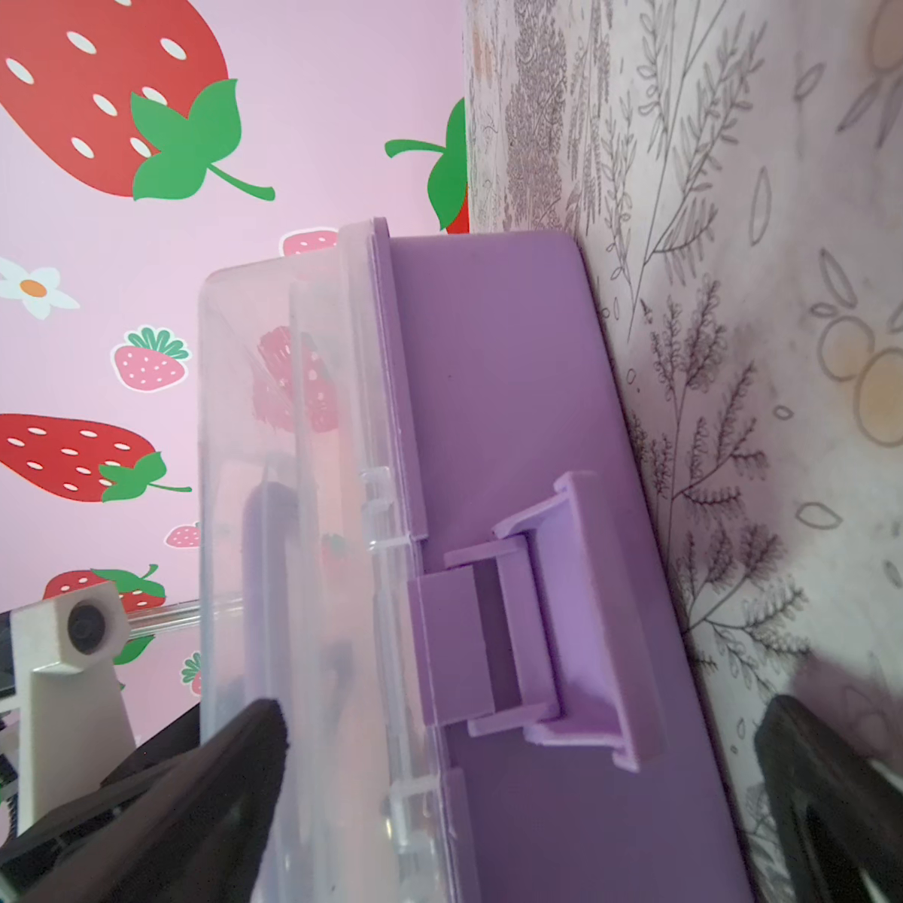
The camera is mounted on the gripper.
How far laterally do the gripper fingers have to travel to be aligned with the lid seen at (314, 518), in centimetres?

Estimate: 5.6 centimetres to the left.

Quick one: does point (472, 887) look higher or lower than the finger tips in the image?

In the image, point (472, 887) appears lower than the finger tips.

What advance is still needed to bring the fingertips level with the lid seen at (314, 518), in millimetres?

53 millimetres forward.

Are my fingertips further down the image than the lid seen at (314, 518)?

Yes.

